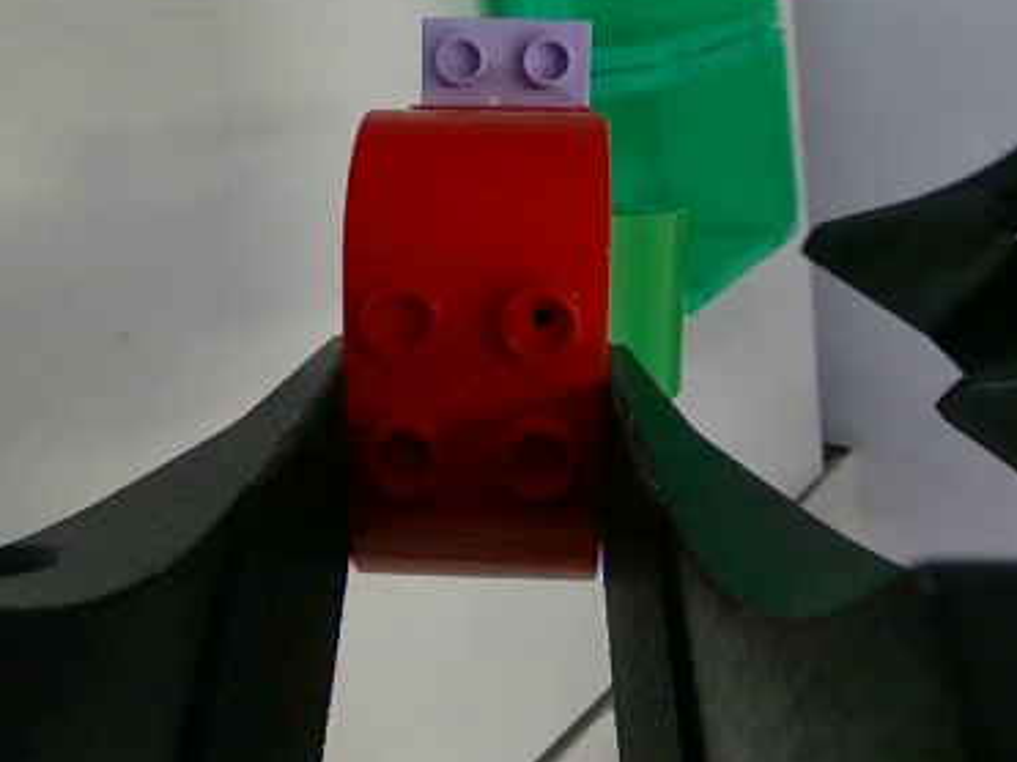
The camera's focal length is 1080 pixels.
i wonder if the red lego brick at column 478, row 206 is wider than 2 cm Answer: Yep
Work out how long the red lego brick at column 478, row 206 is. Answer: 5.8 cm
Between the red lego brick at column 478, row 206 and the small purple brick at column 478, row 58, what's closest to the camera? Answer: The red lego brick
